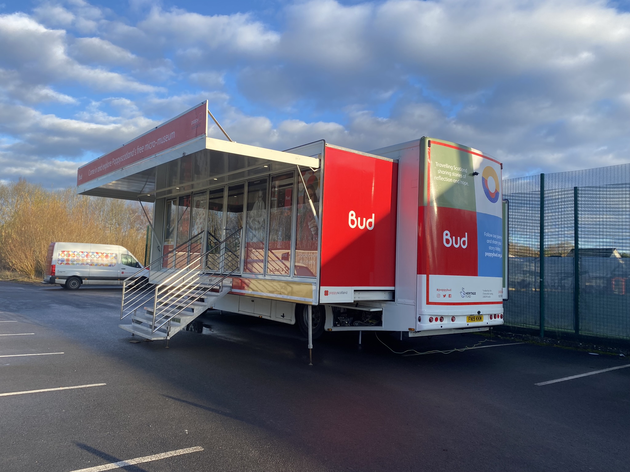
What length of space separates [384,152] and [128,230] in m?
35.8

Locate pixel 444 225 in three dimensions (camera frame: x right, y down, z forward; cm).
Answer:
(204, -16, 714)

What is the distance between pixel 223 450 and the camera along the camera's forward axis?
3.75m

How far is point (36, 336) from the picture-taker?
29.2ft

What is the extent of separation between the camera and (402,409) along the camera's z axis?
198 inches

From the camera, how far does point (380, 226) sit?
24.3 feet

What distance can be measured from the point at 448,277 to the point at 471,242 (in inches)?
33.3

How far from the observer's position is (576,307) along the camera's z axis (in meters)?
9.26

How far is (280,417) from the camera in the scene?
4613 millimetres

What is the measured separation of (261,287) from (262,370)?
1857 mm

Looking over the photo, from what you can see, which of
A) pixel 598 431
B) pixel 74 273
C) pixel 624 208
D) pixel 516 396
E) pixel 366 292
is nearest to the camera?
pixel 598 431

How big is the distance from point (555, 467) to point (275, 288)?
494cm

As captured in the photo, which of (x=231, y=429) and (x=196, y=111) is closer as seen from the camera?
(x=231, y=429)

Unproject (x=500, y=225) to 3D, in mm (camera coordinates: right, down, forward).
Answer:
(3299, -189, 8086)

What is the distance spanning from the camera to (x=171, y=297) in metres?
8.85

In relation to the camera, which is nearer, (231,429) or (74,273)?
(231,429)

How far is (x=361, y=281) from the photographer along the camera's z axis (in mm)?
7117

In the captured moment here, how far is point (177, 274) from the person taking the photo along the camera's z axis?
10.2 m

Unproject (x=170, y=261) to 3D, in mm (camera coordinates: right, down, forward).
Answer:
(-3894, 699, 12203)

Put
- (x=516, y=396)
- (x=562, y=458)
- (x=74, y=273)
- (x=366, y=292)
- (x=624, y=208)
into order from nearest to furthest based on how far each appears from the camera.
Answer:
(x=562, y=458), (x=516, y=396), (x=366, y=292), (x=624, y=208), (x=74, y=273)

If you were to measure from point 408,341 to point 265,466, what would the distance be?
22.0 ft

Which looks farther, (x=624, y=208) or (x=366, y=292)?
(x=624, y=208)

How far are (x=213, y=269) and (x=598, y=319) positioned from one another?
802 cm
